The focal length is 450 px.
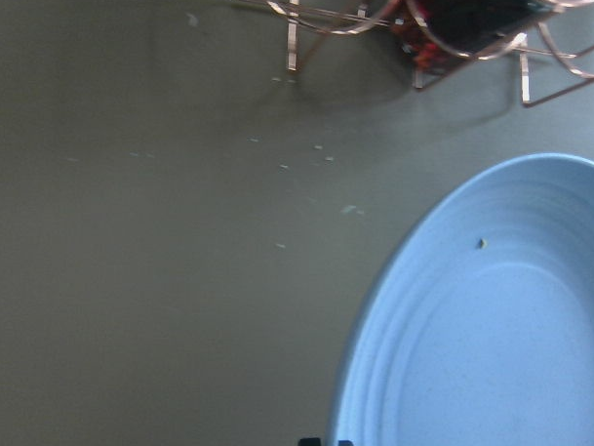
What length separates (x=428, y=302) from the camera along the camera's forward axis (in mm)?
193

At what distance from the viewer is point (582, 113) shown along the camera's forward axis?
1.168ft

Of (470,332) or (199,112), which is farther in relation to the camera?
(199,112)

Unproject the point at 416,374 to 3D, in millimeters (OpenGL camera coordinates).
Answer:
(50, -63, -190)

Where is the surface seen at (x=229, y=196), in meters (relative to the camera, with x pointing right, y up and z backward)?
(-0.040, 0.016, -0.271)

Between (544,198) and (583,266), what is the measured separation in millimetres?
46

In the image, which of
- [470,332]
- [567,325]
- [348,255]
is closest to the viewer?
[470,332]

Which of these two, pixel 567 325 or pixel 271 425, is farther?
pixel 271 425

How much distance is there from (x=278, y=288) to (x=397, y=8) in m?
0.200

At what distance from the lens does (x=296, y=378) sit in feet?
0.899

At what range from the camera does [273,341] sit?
272 mm

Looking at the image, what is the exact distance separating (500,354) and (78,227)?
0.731 ft

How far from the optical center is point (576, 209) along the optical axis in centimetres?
21.4

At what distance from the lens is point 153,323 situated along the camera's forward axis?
0.253m

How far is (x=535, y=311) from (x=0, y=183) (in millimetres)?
278

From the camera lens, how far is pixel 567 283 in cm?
22.4

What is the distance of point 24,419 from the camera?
23.1 cm

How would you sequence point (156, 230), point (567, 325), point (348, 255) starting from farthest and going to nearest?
point (348, 255) → point (156, 230) → point (567, 325)

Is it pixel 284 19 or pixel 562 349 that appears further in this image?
pixel 284 19

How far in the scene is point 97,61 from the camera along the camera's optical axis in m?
0.255

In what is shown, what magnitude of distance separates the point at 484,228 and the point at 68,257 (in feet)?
0.693

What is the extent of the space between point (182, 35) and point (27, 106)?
96mm

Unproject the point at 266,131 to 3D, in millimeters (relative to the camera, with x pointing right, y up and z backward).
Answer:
(-19, 57, -281)
